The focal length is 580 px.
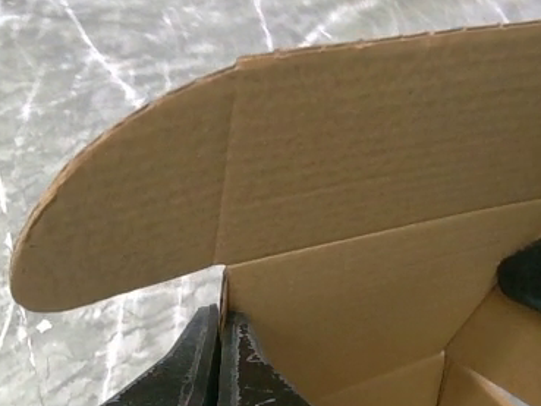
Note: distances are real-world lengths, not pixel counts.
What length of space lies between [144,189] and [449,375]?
17.0 centimetres

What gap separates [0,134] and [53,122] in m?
0.032

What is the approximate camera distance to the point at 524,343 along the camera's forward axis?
192 mm

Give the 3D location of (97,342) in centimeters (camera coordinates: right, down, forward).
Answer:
(-8.4, 6.8, 27.2)

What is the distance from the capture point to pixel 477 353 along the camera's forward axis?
0.689 feet

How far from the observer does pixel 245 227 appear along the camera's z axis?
121 mm

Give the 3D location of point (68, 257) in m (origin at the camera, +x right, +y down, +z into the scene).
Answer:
(-0.038, 0.010, 0.105)

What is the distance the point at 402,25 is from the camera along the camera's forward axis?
49.4 cm

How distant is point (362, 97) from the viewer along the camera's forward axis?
0.105m

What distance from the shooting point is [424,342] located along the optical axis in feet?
0.674

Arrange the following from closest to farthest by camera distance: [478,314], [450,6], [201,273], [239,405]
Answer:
[239,405] < [478,314] < [201,273] < [450,6]

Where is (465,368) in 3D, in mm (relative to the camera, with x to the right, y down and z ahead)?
(75, 64, 217)

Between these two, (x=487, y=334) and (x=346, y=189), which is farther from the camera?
(x=487, y=334)

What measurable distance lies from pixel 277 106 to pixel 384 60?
0.020 m

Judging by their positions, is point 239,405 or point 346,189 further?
point 346,189

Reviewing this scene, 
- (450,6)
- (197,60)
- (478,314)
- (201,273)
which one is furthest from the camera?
(450,6)

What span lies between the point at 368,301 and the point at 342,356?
32mm

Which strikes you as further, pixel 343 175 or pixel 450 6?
pixel 450 6

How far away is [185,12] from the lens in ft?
1.490

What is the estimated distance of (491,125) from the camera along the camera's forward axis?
124mm

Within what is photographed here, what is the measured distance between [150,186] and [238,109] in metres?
0.021

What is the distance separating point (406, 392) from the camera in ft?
0.746

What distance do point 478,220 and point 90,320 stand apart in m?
0.199
